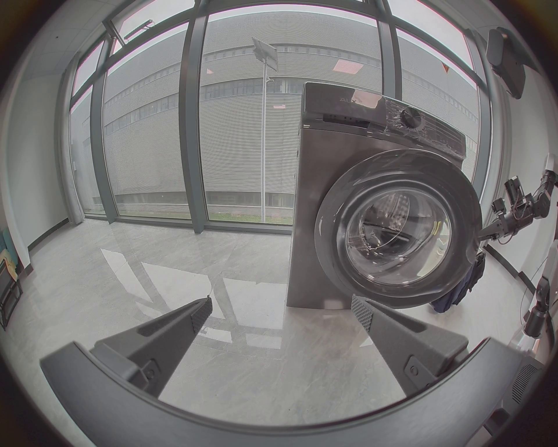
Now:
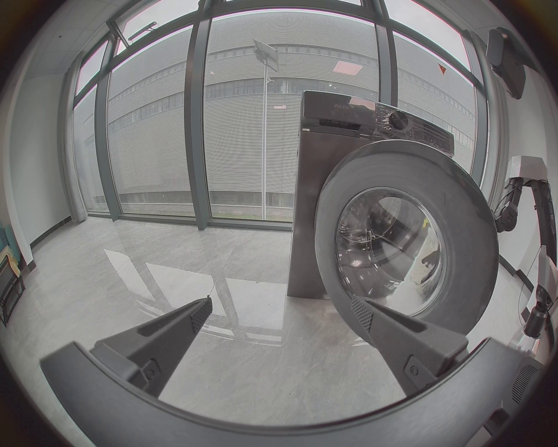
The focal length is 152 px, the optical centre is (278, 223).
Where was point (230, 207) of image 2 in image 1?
[228, 209]
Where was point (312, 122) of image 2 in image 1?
[315, 117]
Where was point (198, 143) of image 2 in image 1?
[194, 144]
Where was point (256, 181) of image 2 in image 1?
[255, 181]
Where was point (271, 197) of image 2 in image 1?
[270, 197]
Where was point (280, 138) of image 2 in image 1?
[280, 138]
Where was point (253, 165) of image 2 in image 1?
[253, 165]
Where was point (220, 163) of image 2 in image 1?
[218, 163]
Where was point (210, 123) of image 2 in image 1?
[209, 123]
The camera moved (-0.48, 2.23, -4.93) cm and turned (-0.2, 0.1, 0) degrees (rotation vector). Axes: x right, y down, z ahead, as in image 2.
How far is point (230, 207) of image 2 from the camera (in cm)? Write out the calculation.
Match in image 1: (228, 209)
Lens distortion: small
Corrected for the turn = (228, 209) rotated by (0.2, -0.1, 0) degrees = (228, 208)
Parallax in x = 228 - 230 = -2 px, too small to triangulate
Depth by eye ≈ 133.0 cm
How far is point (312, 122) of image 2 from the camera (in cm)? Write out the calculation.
Match in image 1: (315, 117)
Lens distortion: too large to triangulate
Depth by eye ≈ 36.4 cm
